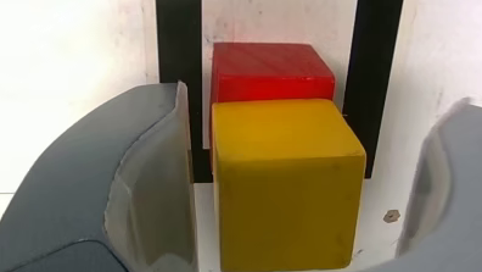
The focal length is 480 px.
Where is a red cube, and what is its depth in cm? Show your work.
Location: (251, 71)
Edge pixels: (212, 86), (334, 86)
Size in pixels = 334 - 212 = 122 px
Physical size: about 4.2 cm
Distance from the camera = focal length * physical size / size in pixels = 480 * 4.2 / 122 = 16.5 cm
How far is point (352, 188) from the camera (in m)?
0.132
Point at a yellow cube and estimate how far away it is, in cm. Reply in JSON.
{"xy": [289, 161], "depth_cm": 12.9}
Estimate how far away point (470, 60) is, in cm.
19.7
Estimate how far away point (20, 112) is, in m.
0.209
